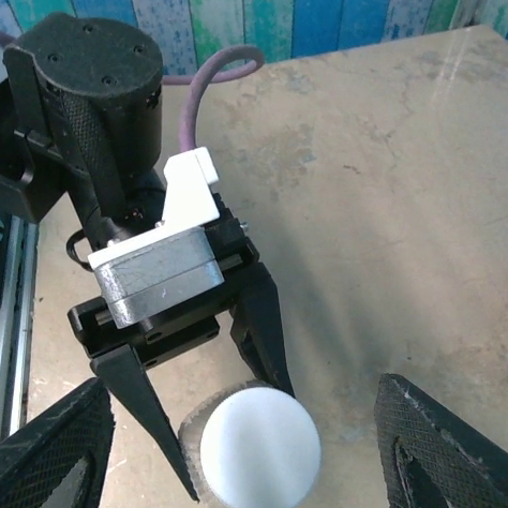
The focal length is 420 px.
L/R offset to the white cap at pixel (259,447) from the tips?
right 0.6cm
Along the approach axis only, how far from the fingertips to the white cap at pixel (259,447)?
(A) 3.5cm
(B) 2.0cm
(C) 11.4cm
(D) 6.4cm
B
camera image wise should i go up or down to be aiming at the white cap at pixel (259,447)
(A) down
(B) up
A
